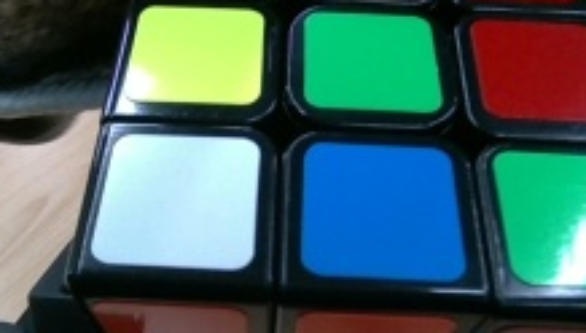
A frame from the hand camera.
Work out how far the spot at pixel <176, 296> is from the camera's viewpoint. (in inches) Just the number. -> 2.4
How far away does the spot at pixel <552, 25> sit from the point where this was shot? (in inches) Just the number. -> 3.2
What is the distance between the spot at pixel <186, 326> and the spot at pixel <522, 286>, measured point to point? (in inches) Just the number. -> 1.5
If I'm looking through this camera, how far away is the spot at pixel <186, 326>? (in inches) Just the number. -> 2.6
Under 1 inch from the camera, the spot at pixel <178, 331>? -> nope
